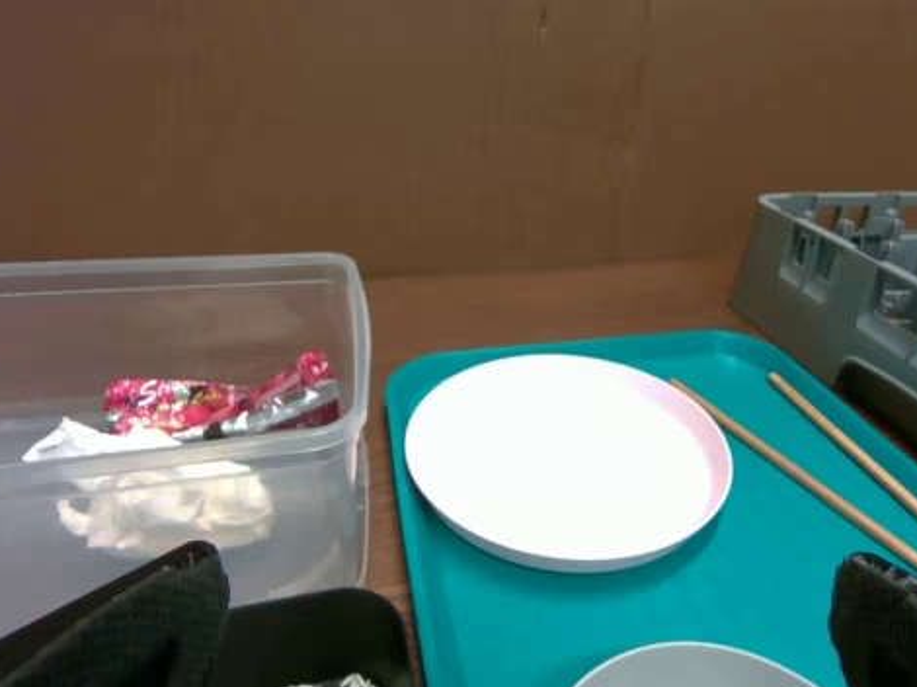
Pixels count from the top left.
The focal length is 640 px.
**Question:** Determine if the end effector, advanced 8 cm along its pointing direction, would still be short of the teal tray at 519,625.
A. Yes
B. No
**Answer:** A

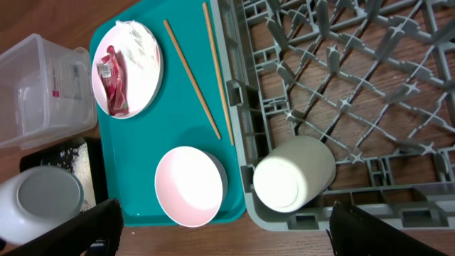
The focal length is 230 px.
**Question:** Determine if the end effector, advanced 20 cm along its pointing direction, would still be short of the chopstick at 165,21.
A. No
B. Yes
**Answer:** B

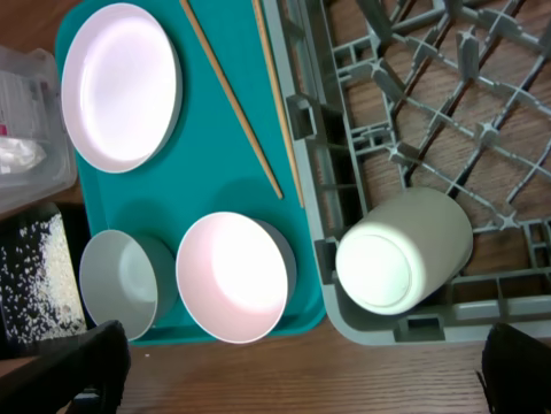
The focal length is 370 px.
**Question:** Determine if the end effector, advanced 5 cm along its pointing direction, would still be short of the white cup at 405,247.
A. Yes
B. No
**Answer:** A

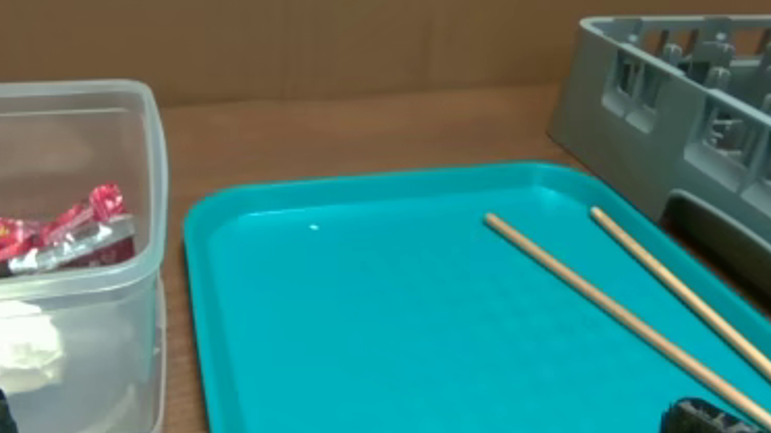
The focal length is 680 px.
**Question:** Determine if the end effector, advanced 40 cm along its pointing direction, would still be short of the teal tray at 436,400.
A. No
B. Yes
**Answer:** A

